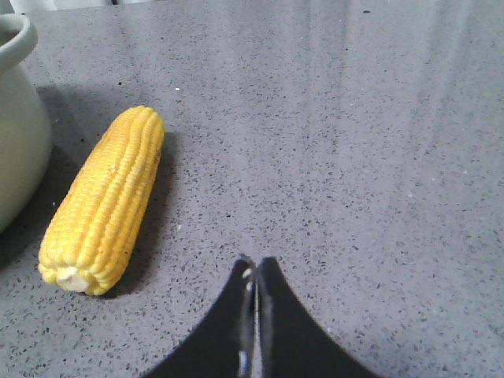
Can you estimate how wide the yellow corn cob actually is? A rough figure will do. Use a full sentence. The yellow corn cob has a width of 47 mm.
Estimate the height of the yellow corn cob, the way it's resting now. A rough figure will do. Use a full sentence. The yellow corn cob rises 46 mm from the countertop.
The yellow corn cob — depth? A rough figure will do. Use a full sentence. Looking through the camera, the yellow corn cob is about 214 mm away.
